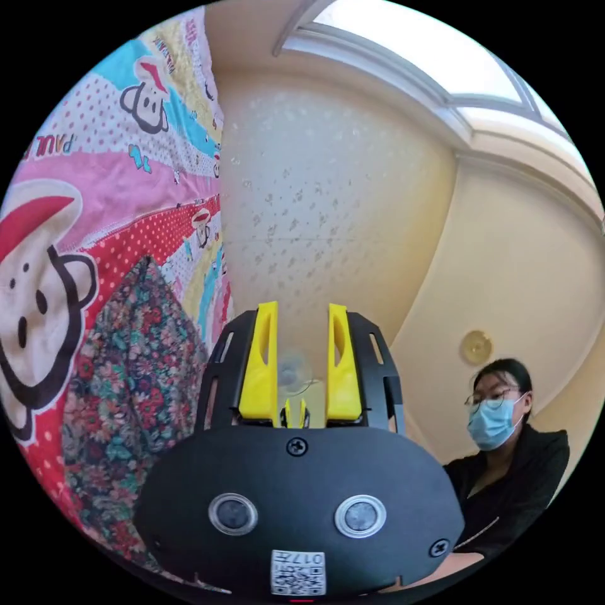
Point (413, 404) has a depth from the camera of 219.8 cm.
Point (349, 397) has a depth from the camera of 6.6 cm.
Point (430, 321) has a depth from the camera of 192.3 cm.
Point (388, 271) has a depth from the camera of 163.1 cm.
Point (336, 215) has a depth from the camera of 114.9 cm.
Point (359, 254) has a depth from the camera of 141.1 cm.
